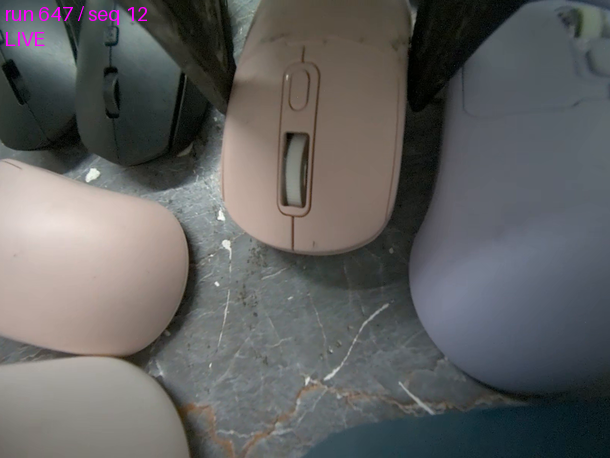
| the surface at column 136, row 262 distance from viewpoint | 9.1 cm |
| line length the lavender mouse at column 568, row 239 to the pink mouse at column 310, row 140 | 6.4 cm |
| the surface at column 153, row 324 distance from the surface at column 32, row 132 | 10.6 cm |
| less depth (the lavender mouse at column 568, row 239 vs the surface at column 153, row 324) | the lavender mouse at column 568, row 239 |
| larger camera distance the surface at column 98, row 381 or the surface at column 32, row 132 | the surface at column 32, row 132 |
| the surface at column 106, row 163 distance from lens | 13.4 cm |
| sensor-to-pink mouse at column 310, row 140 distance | 7.1 cm |
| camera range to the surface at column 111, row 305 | 8.7 cm |
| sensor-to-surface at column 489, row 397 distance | 7.2 cm |
